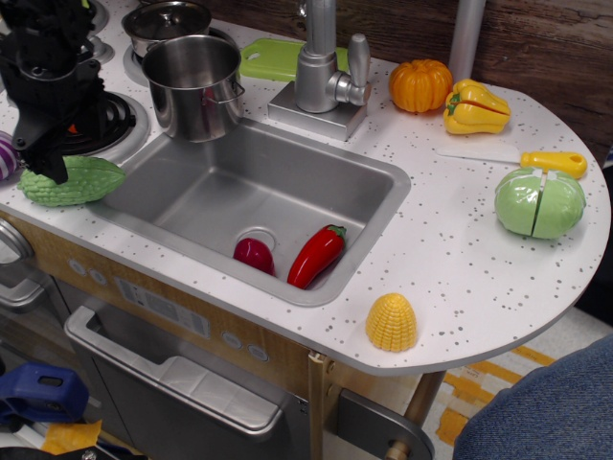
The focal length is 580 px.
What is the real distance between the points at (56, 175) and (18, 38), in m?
0.118
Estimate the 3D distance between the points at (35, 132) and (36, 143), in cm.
1.1
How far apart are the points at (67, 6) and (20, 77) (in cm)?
8.1
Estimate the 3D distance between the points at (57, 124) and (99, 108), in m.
0.051
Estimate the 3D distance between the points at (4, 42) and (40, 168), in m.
0.106
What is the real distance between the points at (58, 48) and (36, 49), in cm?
1.5
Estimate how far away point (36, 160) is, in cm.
44.2
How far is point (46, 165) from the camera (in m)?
0.447
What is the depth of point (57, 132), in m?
0.453
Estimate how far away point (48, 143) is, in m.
0.444
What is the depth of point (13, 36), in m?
0.410
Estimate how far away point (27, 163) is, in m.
0.435
